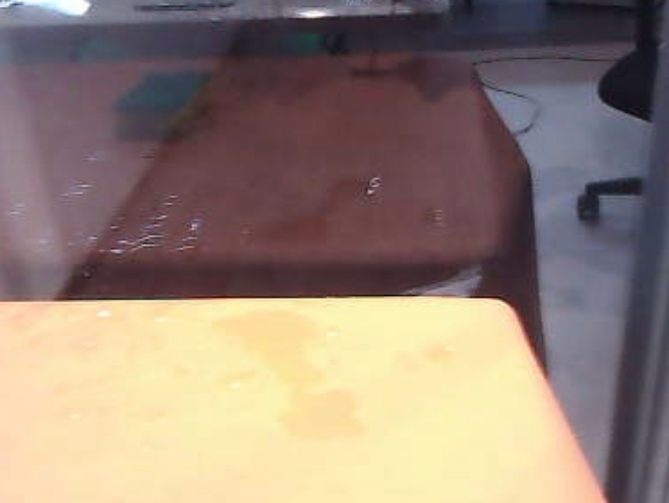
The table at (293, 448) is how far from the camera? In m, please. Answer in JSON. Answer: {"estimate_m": 0.399}
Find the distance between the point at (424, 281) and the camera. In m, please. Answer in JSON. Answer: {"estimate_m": 0.556}
